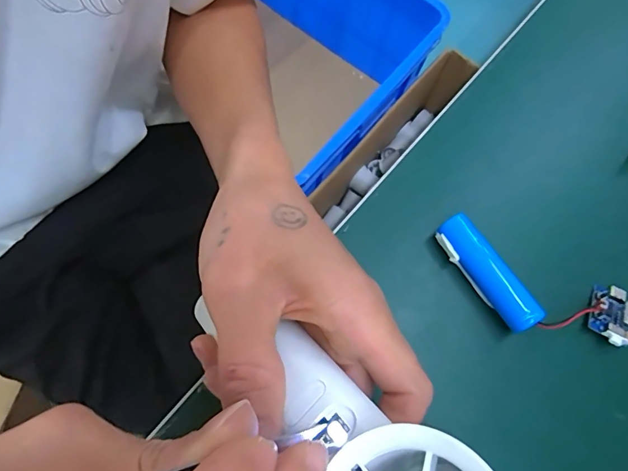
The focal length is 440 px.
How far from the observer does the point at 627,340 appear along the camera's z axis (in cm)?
21.9

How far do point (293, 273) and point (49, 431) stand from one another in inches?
3.52

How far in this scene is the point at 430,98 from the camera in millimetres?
975

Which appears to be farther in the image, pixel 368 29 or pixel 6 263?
pixel 368 29

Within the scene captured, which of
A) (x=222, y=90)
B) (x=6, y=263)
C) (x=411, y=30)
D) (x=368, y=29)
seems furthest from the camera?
(x=368, y=29)

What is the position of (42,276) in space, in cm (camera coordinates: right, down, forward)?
(-20.9, 3.1, 33.7)

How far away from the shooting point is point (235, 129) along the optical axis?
0.23 meters

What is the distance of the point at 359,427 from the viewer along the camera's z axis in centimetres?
14.6

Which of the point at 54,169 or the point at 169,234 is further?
the point at 169,234

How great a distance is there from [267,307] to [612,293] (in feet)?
0.64

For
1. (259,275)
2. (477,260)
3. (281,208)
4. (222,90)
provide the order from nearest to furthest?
1. (259,275)
2. (281,208)
3. (477,260)
4. (222,90)

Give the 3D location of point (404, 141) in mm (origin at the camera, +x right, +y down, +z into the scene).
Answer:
(207, -216, 996)

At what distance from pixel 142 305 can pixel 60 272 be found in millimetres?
66

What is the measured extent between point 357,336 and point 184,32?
24.6 centimetres

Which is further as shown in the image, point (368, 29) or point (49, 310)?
point (368, 29)

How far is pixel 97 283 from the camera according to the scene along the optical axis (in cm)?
34.6

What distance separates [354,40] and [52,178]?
35.26 inches

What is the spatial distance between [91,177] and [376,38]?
84.0 centimetres

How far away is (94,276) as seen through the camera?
0.35 meters

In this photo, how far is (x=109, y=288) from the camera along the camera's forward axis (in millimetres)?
349

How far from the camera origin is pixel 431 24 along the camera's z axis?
0.82 metres

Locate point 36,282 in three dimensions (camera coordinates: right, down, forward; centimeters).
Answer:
(-21.4, 3.6, 33.7)

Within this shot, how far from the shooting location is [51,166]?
0.28 metres
